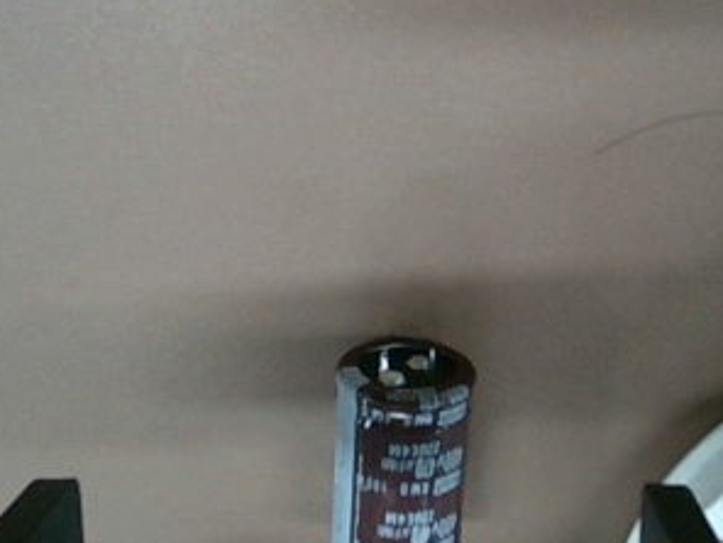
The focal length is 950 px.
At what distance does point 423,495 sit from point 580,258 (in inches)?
2.42

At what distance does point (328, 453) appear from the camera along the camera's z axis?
0.236m

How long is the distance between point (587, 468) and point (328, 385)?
2.55 inches

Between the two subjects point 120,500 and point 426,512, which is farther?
point 120,500

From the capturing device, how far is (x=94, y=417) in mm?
240

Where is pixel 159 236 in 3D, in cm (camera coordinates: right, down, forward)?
(-4.6, -0.9, 22.1)

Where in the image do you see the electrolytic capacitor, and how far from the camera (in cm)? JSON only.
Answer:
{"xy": [401, 465], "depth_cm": 20.2}

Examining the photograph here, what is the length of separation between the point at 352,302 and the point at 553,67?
0.070 metres

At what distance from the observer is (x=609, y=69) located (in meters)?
0.195

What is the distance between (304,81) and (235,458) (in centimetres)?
9.5

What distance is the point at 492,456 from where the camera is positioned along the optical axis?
231mm

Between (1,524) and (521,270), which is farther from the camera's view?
(521,270)

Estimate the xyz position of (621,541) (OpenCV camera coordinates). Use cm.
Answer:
(6.4, 6.5, 23.4)

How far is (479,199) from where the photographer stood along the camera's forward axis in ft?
0.685

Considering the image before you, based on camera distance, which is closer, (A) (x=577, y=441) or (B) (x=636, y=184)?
(B) (x=636, y=184)

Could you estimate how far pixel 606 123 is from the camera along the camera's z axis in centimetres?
19.9

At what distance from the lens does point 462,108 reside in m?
0.202

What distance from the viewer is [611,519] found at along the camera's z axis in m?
0.232
